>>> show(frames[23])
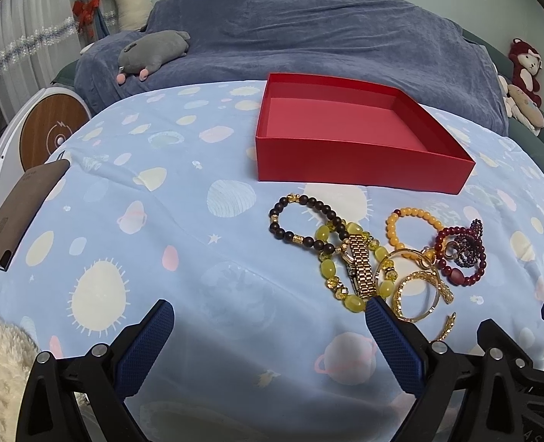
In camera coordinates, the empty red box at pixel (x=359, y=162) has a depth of twenty centimetres.
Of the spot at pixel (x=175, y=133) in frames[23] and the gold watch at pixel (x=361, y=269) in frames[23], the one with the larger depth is the spot at pixel (x=175, y=133) in frames[23].
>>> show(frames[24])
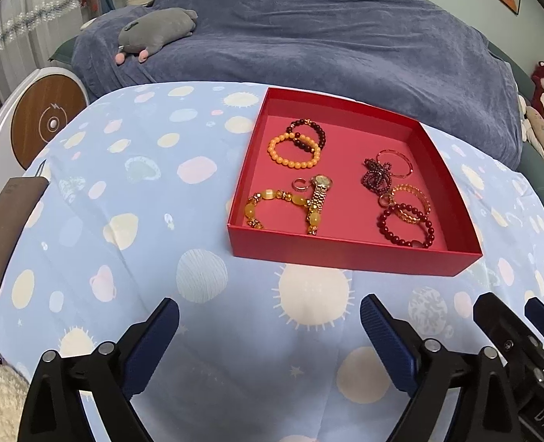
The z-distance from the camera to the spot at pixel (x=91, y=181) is twenty-five centimetres.
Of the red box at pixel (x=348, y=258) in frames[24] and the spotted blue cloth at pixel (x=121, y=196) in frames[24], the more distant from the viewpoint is the spotted blue cloth.
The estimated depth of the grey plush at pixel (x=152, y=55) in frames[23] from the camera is eighty centimetres.
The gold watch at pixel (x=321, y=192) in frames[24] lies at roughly twenty-four centimetres from the camera.
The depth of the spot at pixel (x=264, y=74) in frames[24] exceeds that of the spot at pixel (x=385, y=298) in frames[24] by fifty-four centimetres.
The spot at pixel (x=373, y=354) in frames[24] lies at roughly sixteen centimetres from the camera.
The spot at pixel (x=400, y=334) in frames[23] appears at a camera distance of seven centimetres.
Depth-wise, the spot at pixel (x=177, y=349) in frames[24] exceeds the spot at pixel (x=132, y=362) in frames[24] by nine centimetres.
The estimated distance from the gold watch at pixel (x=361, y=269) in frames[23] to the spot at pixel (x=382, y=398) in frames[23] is nine centimetres.
